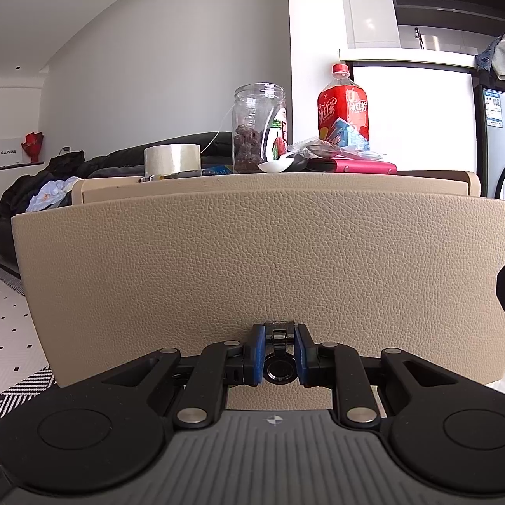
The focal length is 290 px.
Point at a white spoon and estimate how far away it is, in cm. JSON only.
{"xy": [276, 165], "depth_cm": 26.9}
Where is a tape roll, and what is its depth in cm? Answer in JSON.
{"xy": [172, 157], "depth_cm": 38.6}
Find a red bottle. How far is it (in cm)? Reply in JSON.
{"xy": [342, 108], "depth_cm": 43.7}
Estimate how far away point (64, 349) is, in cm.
17.5
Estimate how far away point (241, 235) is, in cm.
15.1
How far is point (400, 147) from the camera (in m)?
0.924
